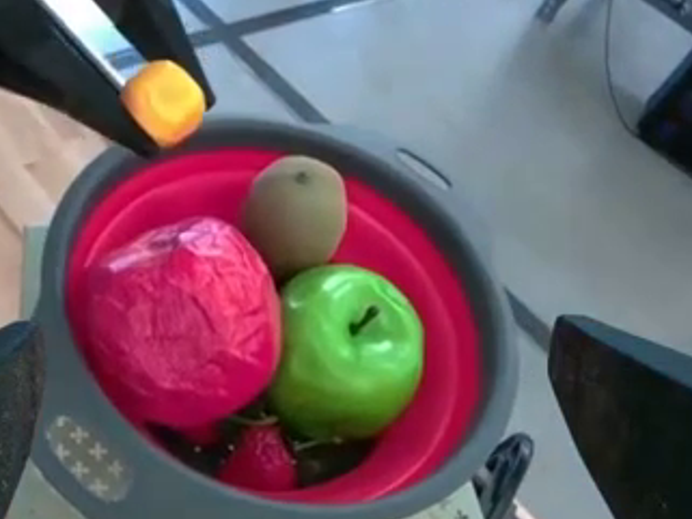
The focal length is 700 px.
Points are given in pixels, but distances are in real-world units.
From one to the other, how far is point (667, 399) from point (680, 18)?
3.067 metres

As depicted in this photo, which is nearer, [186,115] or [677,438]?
[677,438]

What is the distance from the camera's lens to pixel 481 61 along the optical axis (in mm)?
2584

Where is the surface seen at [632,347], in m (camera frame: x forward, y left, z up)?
(0.098, -0.037, -0.012)

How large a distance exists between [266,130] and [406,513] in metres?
0.191

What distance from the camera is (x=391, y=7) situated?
8.548ft

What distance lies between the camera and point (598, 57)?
288.1 cm

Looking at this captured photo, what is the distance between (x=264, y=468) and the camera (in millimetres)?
289

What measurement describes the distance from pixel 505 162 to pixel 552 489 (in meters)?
1.024

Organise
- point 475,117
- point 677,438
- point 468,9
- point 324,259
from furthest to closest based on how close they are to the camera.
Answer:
point 468,9 > point 475,117 > point 324,259 > point 677,438

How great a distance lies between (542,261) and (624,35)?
1.522 m

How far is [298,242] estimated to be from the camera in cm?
31.3

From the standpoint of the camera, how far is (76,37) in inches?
9.27

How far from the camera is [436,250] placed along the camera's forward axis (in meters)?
0.353

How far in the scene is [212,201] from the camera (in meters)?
0.346

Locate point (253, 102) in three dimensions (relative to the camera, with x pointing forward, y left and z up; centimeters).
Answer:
(200.2, 27.2, 45.5)

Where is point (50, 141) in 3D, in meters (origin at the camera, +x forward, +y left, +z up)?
(0.567, 0.251, 0.101)

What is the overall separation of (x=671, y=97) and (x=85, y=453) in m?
2.631

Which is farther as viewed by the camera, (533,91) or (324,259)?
(533,91)

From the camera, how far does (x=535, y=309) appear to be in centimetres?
190.1

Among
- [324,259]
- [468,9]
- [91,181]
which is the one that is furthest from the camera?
[468,9]

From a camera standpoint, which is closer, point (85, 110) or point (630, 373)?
point (630, 373)

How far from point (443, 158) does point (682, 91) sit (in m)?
0.912
